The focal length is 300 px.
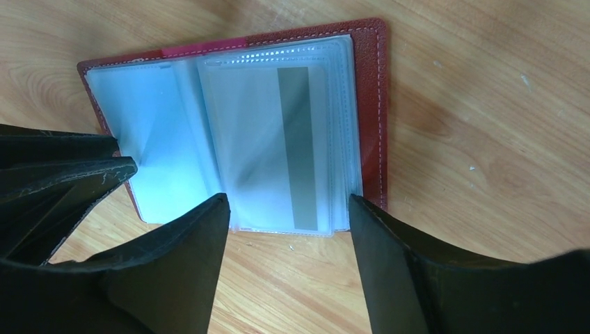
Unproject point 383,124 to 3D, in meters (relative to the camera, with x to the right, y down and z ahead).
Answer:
(0.041, -0.018, 0.133)

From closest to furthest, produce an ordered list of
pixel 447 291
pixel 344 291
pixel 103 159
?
pixel 447 291 < pixel 103 159 < pixel 344 291

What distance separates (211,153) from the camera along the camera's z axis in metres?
0.155

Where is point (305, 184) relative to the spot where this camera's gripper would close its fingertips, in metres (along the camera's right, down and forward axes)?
(0.013, -0.008, 0.000)

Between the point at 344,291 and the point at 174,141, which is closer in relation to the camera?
the point at 174,141

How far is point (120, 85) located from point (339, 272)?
161 mm

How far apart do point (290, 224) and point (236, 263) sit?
0.205 ft

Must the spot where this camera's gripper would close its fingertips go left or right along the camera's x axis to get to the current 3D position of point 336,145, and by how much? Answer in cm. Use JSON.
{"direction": "right", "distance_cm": 2.6}

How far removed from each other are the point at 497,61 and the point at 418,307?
99mm

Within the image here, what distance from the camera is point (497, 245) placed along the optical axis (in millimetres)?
147

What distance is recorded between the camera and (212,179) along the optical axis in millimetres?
162

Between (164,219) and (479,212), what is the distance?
0.584 ft

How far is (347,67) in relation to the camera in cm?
12.4

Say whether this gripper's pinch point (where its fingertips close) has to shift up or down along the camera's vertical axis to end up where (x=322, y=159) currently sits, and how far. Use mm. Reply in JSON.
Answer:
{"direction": "up", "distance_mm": 21}

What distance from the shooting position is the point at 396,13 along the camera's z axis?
11.5 cm

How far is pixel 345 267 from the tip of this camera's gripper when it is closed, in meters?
0.064

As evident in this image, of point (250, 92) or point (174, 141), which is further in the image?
point (174, 141)

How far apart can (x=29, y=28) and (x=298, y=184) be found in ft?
0.552

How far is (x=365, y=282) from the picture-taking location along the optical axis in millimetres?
122

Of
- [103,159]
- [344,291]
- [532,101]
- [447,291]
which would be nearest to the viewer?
[447,291]

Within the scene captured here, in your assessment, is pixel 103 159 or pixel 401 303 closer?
pixel 401 303

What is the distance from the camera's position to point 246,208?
0.164 meters

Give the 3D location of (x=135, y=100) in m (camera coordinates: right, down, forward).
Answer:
(-0.082, -0.034, 0.155)

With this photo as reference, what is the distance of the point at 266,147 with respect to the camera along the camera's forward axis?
0.145 meters

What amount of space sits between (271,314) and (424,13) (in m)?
0.205

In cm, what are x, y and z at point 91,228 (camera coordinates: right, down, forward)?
(-15.2, 4.8, 22.4)

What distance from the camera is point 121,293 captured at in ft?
0.181
